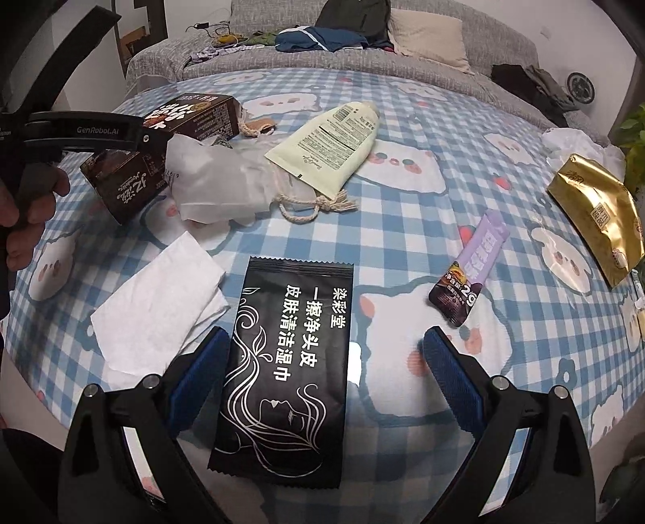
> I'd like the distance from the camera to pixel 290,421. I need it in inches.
3.8 in
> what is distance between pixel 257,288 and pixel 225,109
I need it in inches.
6.5 in
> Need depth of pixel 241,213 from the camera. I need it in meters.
0.148 m
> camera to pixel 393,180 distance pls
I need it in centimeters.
18.9 cm
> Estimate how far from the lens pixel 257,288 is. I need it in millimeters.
131 mm
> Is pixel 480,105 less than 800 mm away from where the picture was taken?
Yes
